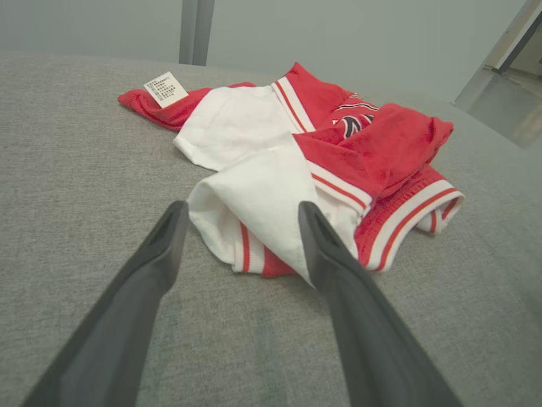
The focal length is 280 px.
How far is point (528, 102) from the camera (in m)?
2.884
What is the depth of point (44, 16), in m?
0.520
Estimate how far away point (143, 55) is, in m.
0.624
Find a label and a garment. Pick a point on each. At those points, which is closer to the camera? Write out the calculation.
Label: pixel (165, 89), depth: about 22.7 cm
Garment: pixel (301, 143), depth: about 17.6 cm
Compare the depths: 17.6 < 22.7
Answer: garment
